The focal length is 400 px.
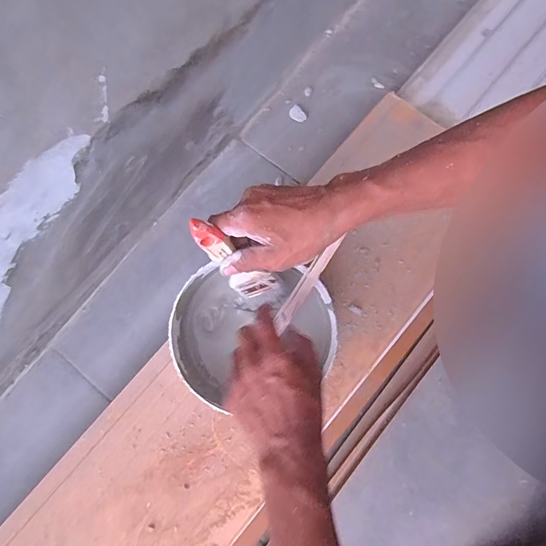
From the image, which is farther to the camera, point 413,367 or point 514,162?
point 413,367

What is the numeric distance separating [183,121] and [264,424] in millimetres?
373

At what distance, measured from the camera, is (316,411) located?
332mm

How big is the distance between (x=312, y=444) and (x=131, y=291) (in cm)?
36.7

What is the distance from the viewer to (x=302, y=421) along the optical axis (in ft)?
1.044

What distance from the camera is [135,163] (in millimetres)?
478

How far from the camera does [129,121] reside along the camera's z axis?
1.380ft

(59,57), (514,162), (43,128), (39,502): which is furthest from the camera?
(39,502)

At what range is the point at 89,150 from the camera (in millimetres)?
405

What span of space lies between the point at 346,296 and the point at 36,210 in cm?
35.8

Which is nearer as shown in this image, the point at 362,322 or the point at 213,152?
the point at 362,322

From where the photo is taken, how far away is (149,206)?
0.566 meters

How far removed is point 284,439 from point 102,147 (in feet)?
1.093

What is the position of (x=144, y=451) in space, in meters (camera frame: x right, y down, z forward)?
(-0.153, 0.213, 0.481)

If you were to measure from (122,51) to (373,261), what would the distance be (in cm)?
35.7

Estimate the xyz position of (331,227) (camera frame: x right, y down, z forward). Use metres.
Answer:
(0.048, -0.037, 0.332)

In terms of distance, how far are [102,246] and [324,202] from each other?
332mm

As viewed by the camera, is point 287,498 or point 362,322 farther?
point 362,322

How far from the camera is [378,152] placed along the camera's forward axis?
0.537 metres

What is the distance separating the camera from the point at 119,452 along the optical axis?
479 millimetres

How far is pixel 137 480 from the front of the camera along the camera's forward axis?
1.555 ft

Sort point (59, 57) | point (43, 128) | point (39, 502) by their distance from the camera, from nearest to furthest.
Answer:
point (59, 57) → point (43, 128) → point (39, 502)

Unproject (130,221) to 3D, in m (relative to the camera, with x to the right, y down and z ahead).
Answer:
(-0.192, -0.070, 0.544)
